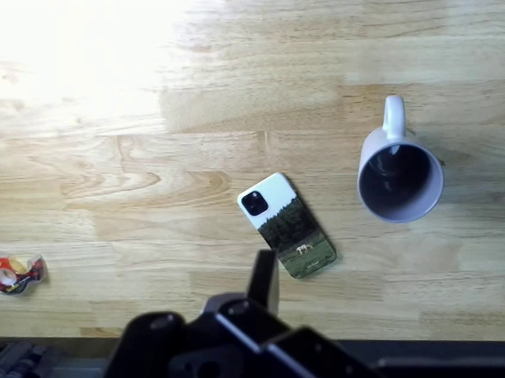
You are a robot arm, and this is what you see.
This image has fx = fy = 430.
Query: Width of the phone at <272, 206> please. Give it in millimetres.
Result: Approximately 72 millimetres
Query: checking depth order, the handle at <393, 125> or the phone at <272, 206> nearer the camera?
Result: The handle
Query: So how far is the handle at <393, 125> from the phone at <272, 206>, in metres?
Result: Approximately 0.21 metres
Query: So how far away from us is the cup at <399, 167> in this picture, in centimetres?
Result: Approximately 54 centimetres
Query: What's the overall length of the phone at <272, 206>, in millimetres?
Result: Approximately 147 millimetres
